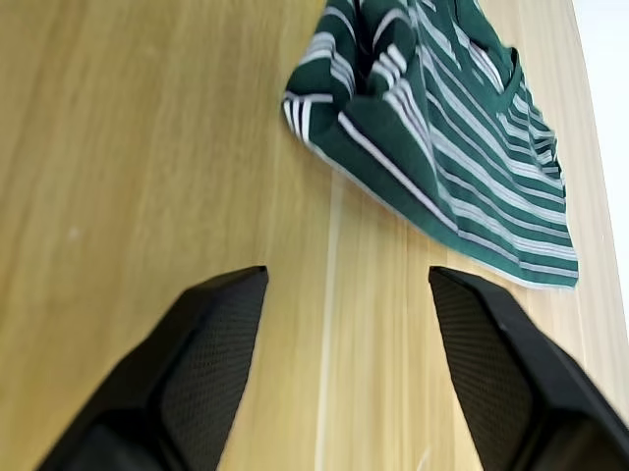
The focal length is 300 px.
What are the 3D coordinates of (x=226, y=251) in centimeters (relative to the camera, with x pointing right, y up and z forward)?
(-3.8, 0.0, 12.2)

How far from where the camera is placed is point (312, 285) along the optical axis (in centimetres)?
14.8

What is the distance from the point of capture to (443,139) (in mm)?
221

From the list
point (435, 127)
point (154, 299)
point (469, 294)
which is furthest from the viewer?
point (435, 127)

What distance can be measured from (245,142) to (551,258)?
0.324 metres

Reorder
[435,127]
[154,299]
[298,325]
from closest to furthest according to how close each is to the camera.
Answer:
[154,299], [298,325], [435,127]

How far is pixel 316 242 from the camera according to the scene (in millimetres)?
152

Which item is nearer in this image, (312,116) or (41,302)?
(41,302)

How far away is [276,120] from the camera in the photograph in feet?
0.466

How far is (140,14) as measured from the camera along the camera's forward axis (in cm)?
11.2

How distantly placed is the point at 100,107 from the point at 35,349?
0.080 meters

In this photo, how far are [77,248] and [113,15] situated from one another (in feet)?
0.281

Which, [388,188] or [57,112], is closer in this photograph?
[57,112]

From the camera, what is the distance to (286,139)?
14.4 cm

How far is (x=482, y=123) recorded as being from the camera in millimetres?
261

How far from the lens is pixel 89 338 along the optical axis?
9.4cm

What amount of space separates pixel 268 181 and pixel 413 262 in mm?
111

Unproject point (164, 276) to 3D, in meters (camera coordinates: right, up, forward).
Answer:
(-0.056, -0.009, 0.107)

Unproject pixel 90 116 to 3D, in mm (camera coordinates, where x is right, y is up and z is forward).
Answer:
(-76, 45, 99)

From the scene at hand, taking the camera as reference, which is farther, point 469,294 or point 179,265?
point 179,265

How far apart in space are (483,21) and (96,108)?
33.5 centimetres

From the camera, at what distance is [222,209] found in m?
0.123

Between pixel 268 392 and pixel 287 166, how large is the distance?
10.3 cm
